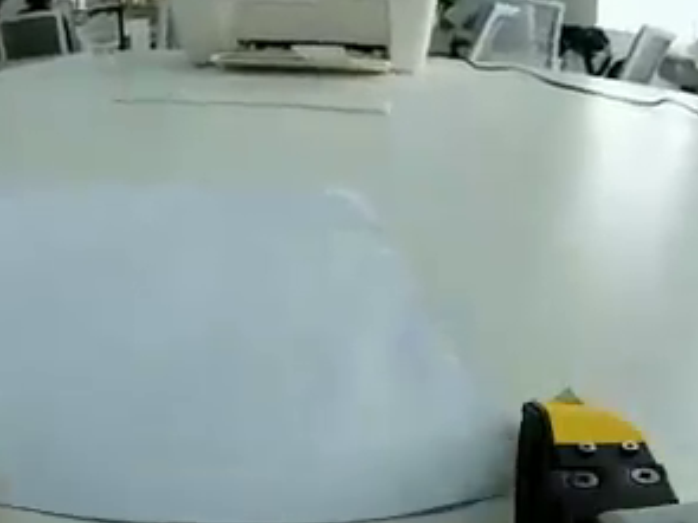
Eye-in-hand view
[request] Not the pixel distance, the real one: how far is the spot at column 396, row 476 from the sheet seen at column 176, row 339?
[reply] 78 mm
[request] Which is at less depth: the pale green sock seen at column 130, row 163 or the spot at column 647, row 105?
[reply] I can't tell, because I don't see any pale green sock.
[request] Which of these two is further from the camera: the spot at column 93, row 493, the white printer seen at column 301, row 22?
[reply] the white printer seen at column 301, row 22
